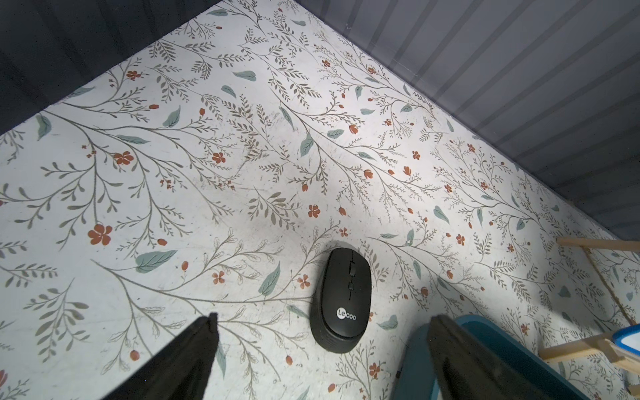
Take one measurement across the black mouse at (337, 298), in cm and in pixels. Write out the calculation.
Actual span: about 5.9 cm
Opposite edges: (314, 294), (370, 306)
Span in pixels = sqrt((370 - 314)^2 + (306 - 294)^2) = 57 px
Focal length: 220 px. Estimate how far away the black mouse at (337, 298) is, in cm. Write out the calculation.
Distance from the camera = focal length * actual span / span in pixels = 220 * 5.9 / 57 = 22.8 cm
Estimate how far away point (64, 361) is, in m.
0.171
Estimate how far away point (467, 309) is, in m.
0.303
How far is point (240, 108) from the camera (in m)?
0.302
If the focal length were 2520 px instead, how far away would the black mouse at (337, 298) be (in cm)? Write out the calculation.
Distance from the camera = focal length * actual span / span in pixels = 2520 * 5.9 / 57 = 260.8 cm
